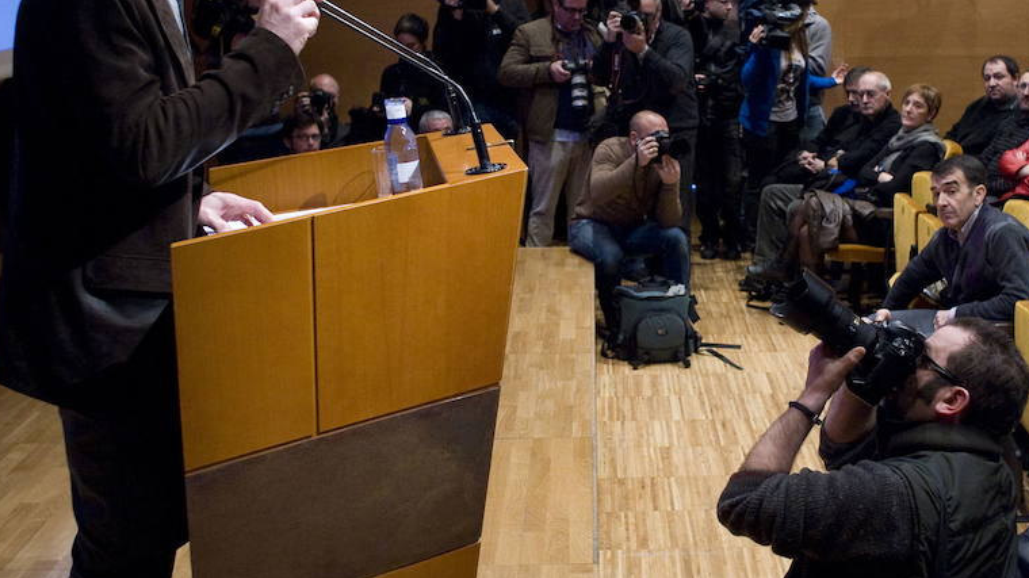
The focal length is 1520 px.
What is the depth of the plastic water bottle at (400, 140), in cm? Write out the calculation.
Opposite edges: (395, 97), (405, 192)
True size: about 14.8 cm
Size in the image = sqrt((405 - 395)^2 + (192 - 97)^2) = 96 px
Distance from the camera = focal length * true size / size in the image = 1520 * 14.8 / 96 = 234.3 cm
